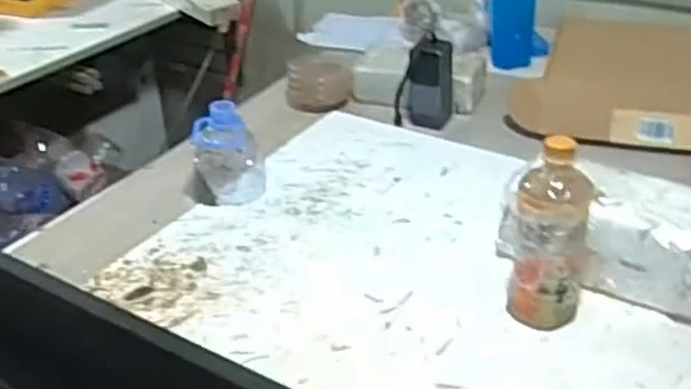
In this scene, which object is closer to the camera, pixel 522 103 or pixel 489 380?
pixel 489 380

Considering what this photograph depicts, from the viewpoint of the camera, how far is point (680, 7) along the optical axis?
4.926 ft

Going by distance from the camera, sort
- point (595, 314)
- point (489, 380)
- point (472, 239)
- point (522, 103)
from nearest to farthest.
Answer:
point (489, 380), point (595, 314), point (472, 239), point (522, 103)

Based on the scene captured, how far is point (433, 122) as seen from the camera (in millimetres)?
1245

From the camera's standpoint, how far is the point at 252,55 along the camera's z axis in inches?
83.82

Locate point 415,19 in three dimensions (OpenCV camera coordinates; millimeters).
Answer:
(139, -349, 1579)

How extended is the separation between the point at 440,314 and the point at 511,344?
8.6cm

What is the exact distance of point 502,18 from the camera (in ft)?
4.650

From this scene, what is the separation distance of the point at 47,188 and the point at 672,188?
148.6cm

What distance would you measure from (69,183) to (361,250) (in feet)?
3.794

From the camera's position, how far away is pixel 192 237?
101.4cm

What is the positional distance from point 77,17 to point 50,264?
3.711ft

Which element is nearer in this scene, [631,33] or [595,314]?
[595,314]

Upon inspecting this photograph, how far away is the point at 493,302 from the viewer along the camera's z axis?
34.36 inches

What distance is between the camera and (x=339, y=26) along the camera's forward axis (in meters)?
1.686

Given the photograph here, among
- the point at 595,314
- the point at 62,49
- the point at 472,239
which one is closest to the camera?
the point at 595,314

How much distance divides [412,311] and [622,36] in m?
0.583

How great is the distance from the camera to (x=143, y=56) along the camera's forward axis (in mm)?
2247

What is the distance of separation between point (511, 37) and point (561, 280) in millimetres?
738

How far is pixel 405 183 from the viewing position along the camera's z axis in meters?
1.105

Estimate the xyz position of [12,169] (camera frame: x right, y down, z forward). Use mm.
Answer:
(-754, -57, 1842)

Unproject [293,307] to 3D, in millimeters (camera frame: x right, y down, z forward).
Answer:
(-57, 125, 881)

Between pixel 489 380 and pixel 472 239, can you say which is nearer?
pixel 489 380
